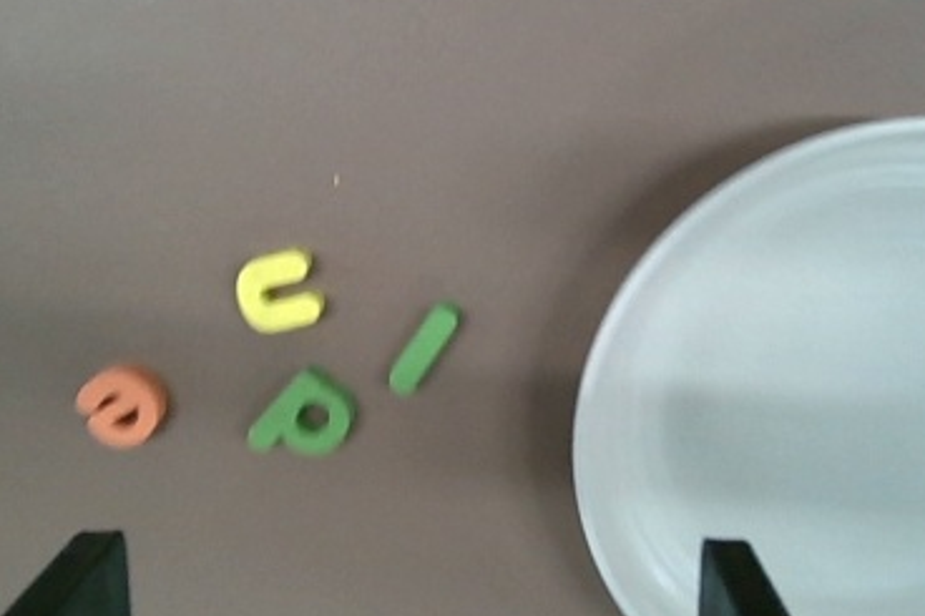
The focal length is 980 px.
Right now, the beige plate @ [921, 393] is twenty centimetres from the gripper tips.
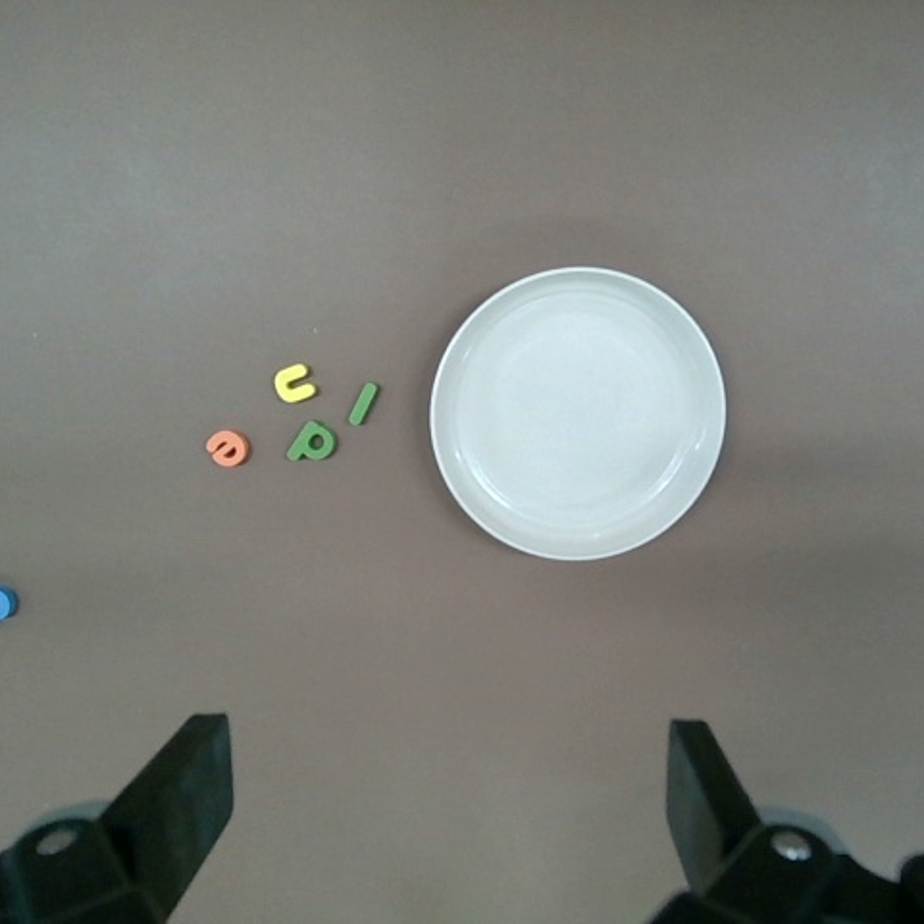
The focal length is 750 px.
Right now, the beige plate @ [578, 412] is thirty-seven centimetres from the gripper tips.
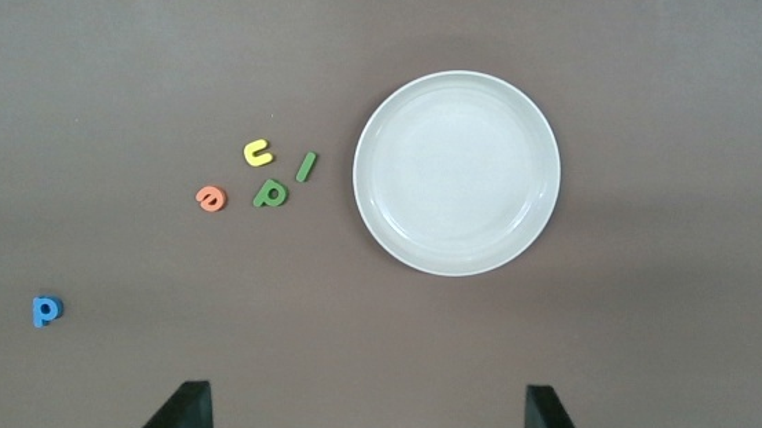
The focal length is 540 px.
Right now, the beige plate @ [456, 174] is thirty-eight centimetres from the gripper tips.
